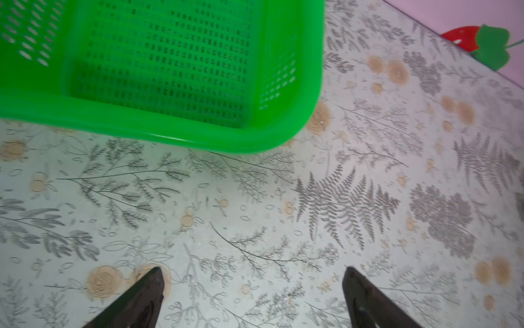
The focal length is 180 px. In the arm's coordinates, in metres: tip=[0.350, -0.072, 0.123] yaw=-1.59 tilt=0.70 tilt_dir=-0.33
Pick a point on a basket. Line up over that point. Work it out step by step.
Basket: pixel (198, 139)
Spot straight below the gripper: (231, 239)
Gap right in the image ≈ -0.033 m
Gap up in the image ≈ 0.071 m
Image right, in the arm's axes = (cos(yaw), sin(yaw)) = (cos(-1.59), sin(-1.59)) = (-0.019, -1.000)
Image up, in the arm's axes = (-sin(yaw), cos(yaw)) = (1.000, -0.019)
Move = gap right × image right + gap up × image up = -0.033 × (-0.019, -1.000) + 0.071 × (1.000, -0.019) = (0.072, 0.032) m
New position = tip + move = (0.350, -0.072) + (0.072, 0.032) = (0.422, -0.040) m
Distance to move = √(0.072² + 0.032²) = 0.079 m
Lined up before moving (within 0.02 m)? 0.079 ≥ 0.02, so no
